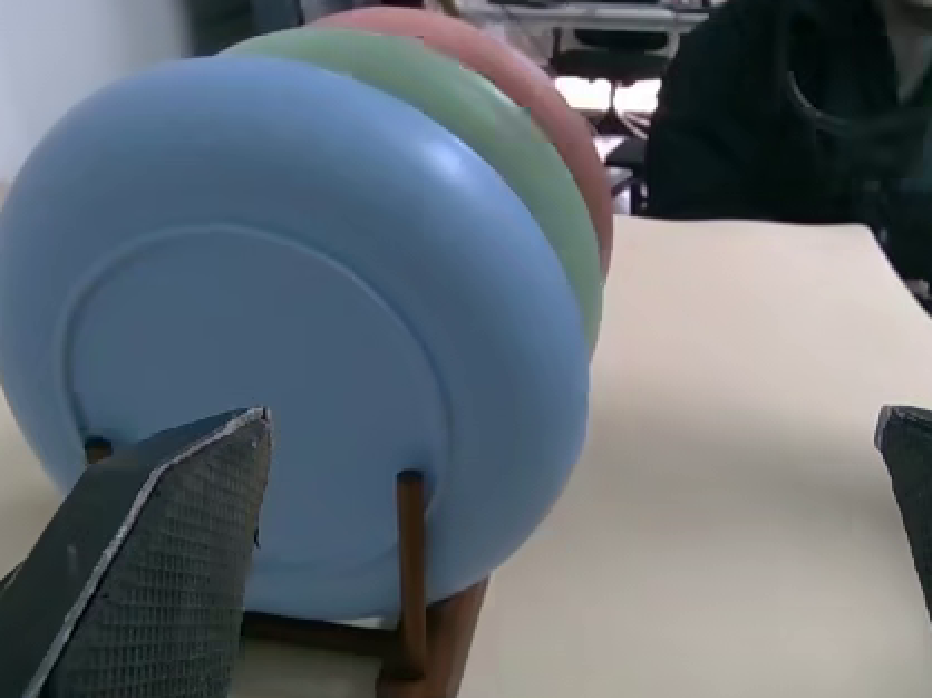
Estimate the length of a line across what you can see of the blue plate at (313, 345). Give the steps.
Physical span: about 17.4 cm
Endpoints: (30, 161), (553, 501)
Span in the image = sqrt((553 - 30)^2 + (501 - 161)^2) = 624 px
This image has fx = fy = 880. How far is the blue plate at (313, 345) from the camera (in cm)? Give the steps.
Distance = focal length * physical span / span in the image = 880 * 17.4 / 624 = 24.5 cm
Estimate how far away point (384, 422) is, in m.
0.240
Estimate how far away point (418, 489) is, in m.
0.247
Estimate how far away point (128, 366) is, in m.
0.247
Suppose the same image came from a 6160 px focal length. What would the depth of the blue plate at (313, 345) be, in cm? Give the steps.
Distance = focal length * physical span / span in the image = 6160 * 17.4 / 624 = 171.8 cm
